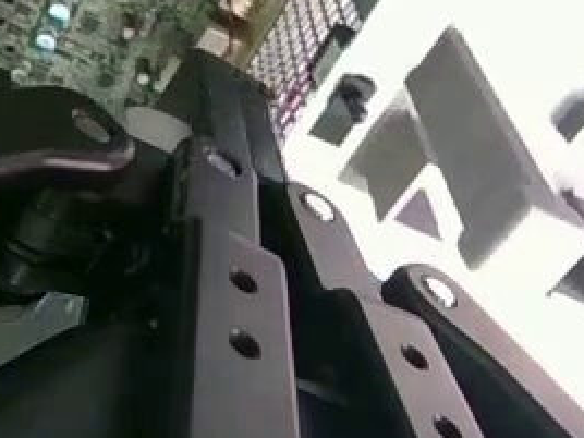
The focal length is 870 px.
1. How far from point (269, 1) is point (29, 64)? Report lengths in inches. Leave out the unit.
4.2
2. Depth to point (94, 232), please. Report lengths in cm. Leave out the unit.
11.2
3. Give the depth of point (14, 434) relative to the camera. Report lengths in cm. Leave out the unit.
7.1
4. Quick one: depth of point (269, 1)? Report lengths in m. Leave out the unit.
0.327
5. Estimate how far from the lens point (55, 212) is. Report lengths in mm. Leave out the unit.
107
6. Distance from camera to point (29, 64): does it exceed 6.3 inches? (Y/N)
Y
